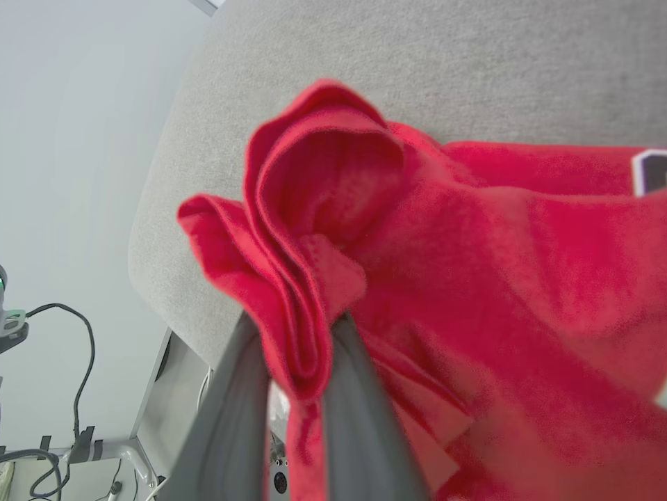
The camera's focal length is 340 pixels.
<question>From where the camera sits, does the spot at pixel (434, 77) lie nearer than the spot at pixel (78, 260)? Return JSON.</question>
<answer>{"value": true}</answer>
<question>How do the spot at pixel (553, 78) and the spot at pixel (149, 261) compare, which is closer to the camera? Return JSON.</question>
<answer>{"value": "spot at pixel (553, 78)"}</answer>
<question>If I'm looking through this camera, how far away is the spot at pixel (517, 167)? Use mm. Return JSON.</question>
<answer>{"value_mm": 139}</answer>
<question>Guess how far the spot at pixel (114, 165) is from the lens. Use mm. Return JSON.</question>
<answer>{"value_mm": 740}</answer>
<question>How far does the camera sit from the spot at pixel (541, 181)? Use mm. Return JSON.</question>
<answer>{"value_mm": 133}</answer>
